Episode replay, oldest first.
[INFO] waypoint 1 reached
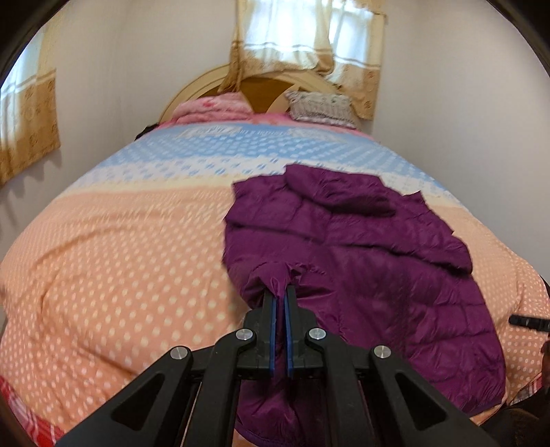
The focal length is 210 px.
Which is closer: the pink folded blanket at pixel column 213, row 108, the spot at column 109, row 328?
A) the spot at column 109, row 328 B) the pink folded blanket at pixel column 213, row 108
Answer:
A) the spot at column 109, row 328
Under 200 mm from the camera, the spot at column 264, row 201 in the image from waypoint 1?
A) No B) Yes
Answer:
A) No
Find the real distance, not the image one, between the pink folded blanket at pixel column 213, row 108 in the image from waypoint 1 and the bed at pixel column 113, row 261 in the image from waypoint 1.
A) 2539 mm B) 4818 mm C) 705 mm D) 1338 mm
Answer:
D) 1338 mm
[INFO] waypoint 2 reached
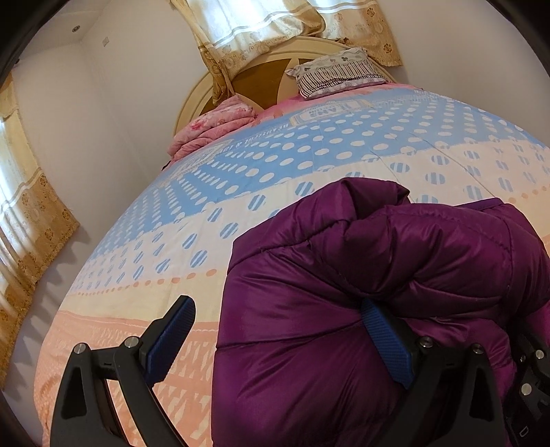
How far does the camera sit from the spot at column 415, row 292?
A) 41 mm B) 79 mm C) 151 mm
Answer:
B) 79 mm
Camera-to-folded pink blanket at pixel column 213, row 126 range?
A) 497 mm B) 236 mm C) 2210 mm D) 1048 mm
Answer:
D) 1048 mm
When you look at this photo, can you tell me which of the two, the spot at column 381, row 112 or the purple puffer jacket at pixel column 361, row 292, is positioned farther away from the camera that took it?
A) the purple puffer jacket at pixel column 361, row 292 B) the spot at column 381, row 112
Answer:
B) the spot at column 381, row 112
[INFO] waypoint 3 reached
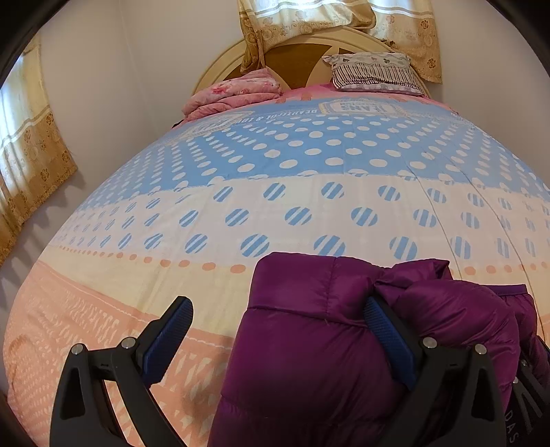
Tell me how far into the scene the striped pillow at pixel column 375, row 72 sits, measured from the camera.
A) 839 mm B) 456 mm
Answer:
A) 839 mm
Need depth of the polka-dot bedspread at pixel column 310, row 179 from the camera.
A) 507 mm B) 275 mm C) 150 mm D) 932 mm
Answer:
B) 275 mm
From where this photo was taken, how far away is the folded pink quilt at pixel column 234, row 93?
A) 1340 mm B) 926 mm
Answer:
B) 926 mm
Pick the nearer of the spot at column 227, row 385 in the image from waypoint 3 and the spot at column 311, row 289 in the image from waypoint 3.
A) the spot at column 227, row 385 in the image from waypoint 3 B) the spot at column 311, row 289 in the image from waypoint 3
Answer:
A) the spot at column 227, row 385 in the image from waypoint 3
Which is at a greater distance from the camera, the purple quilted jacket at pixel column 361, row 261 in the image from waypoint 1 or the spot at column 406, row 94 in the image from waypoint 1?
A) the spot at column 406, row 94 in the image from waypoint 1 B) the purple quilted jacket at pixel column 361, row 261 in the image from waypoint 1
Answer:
A) the spot at column 406, row 94 in the image from waypoint 1
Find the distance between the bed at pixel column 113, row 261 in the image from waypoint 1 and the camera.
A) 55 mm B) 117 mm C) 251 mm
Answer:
C) 251 mm
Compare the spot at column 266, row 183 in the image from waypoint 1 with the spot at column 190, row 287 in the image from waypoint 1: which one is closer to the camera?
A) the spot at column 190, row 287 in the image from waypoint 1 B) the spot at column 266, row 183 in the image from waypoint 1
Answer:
A) the spot at column 190, row 287 in the image from waypoint 1
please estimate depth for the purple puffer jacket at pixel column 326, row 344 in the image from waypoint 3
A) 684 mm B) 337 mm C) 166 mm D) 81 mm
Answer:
D) 81 mm
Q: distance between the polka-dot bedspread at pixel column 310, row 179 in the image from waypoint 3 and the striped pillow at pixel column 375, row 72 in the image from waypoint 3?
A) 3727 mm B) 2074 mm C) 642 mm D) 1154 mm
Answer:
D) 1154 mm
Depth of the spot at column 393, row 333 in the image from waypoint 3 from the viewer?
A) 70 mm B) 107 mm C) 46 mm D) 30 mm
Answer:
A) 70 mm
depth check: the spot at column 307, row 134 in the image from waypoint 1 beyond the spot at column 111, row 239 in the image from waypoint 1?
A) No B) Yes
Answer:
B) Yes
